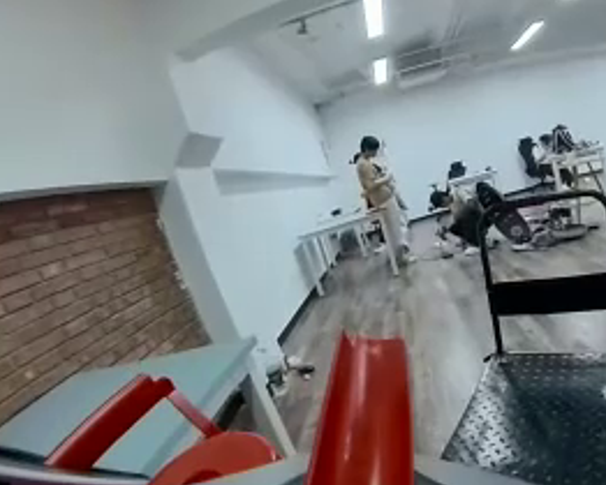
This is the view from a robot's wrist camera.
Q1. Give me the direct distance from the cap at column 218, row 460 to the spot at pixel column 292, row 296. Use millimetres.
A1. 3282

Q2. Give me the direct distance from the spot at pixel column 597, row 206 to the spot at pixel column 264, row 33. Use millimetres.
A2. 4477

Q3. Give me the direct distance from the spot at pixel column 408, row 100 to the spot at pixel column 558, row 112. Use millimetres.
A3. 2935

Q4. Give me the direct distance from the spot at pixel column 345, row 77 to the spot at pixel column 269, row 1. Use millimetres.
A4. 4957

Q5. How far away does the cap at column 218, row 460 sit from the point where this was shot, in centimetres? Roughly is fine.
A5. 11

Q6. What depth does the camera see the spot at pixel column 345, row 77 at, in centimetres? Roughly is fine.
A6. 618

